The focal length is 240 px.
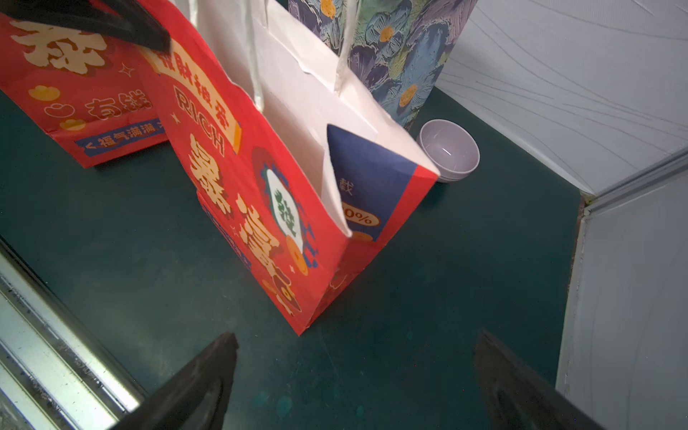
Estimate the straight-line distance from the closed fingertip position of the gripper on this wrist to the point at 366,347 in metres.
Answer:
0.247

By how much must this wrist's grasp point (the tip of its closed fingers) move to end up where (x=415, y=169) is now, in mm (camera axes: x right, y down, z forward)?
(25, -66, 5)

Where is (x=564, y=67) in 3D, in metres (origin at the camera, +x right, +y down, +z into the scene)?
(0.413, -0.258, 0.471)

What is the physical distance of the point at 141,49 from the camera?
0.173 meters

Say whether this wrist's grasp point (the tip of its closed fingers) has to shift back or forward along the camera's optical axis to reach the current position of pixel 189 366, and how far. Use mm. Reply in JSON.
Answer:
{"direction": "back", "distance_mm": 23}

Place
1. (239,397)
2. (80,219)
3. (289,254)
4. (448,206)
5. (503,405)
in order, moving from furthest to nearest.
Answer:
(448,206), (80,219), (239,397), (289,254), (503,405)

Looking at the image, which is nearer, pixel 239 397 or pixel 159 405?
pixel 159 405

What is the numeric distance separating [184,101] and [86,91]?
19.5 cm

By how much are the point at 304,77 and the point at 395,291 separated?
0.299m

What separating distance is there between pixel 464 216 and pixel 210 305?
1.384ft

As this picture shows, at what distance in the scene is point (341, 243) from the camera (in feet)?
0.382

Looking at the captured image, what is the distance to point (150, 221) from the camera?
322 mm

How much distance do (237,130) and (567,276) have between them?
1.868 feet

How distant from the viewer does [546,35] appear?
0.460 metres

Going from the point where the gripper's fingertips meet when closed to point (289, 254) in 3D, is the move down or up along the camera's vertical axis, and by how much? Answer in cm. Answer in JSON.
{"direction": "up", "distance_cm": 2.0}

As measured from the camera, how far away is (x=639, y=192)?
49.5 centimetres

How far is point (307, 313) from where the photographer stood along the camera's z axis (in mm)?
222

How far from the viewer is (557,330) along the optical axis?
15.22 inches

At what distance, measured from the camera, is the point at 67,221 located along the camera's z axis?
30.1 cm

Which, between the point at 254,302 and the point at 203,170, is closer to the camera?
the point at 203,170

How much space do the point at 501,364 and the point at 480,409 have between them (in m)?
0.323

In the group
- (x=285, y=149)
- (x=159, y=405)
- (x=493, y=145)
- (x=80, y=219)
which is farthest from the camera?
(x=493, y=145)

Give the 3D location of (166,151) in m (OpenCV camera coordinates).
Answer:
(-0.285, -0.083, 0.370)

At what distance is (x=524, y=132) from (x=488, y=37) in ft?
0.708

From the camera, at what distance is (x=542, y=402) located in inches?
2.54

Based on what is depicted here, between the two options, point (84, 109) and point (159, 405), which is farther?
point (84, 109)

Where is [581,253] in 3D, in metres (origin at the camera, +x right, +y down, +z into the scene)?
(0.457, 0.082, 0.484)
